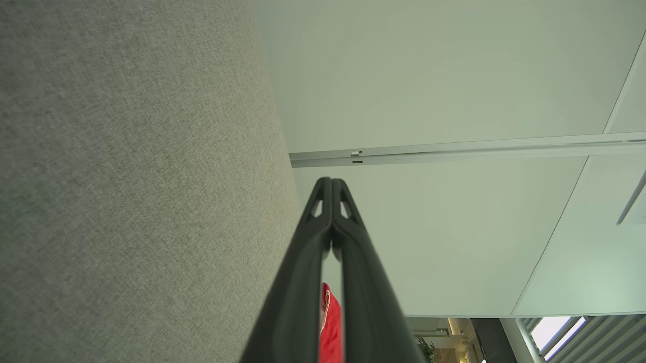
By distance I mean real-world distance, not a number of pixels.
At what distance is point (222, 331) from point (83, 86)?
21.1 centimetres

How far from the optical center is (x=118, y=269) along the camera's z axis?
5.14 inches

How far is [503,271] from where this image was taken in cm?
110.2

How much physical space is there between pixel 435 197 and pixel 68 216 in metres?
0.960

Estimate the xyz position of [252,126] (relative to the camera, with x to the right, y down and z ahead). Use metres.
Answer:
(-0.083, -0.058, 0.292)

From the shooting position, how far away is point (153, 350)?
149 mm

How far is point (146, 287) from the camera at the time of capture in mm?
146

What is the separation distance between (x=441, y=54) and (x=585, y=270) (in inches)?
47.64

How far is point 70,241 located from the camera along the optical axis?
0.109 metres

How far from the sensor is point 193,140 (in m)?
0.190

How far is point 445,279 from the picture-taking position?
1169 millimetres

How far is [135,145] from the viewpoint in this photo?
14.1cm

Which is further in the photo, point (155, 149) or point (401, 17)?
point (401, 17)

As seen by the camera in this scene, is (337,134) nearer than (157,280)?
No

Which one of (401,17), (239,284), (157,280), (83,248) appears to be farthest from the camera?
(401,17)

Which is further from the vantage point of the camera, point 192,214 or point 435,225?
point 435,225

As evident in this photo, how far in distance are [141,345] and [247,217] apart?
140mm

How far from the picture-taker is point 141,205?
0.145 meters

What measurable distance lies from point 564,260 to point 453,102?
3.099ft

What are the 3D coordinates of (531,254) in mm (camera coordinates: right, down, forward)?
(886, 334, 1027)

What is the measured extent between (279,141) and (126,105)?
275mm

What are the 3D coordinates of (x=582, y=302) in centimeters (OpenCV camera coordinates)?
(131.4, 64.1, 118.0)

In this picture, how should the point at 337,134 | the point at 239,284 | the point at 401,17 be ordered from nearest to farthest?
the point at 239,284, the point at 401,17, the point at 337,134
